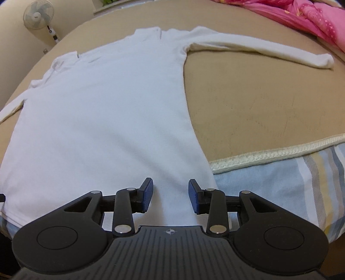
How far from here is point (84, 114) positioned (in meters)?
0.255

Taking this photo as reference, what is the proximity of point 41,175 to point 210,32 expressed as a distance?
50.5 cm

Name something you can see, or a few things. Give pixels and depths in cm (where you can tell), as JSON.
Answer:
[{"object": "standing fan", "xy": [40, 14]}, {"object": "pink quilt", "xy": [312, 19]}, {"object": "blue striped sheet", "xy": [291, 176], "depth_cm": 15.1}]

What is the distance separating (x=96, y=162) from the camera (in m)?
0.200

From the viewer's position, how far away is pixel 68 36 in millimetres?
862

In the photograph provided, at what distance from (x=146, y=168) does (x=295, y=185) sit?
0.176 m

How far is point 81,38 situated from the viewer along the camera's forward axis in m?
0.651

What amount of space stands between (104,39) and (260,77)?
0.576 m

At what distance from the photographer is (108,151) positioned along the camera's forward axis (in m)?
0.205

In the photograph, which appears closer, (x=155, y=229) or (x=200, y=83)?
(x=155, y=229)

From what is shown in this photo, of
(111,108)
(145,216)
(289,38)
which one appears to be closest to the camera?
(145,216)

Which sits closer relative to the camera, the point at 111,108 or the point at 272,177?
the point at 272,177

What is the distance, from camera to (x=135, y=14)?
0.705 m

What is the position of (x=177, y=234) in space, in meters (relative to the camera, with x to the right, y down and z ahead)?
(0.002, 0.035, 0.057)

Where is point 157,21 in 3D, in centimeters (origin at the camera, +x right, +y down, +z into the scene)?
(-6.7, -51.1, 52.1)

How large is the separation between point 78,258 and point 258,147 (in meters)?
0.201

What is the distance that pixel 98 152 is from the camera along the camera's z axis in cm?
20.7

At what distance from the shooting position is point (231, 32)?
38.5 cm
